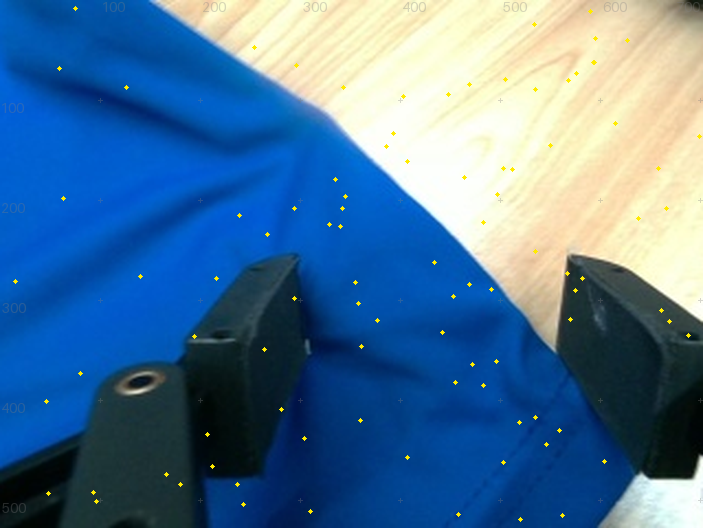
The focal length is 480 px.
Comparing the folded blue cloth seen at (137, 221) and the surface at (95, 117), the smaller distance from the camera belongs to the folded blue cloth seen at (137, 221).
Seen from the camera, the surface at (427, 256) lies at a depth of 4.0 inches.
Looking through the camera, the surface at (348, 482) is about 3.4 inches away.
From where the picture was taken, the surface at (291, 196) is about 4.9 inches away.
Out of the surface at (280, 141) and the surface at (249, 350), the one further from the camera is the surface at (280, 141).
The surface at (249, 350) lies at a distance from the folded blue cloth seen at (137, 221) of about 2.8 inches.
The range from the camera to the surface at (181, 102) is 5.7 inches.
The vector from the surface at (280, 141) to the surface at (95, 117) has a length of 2.5 inches.
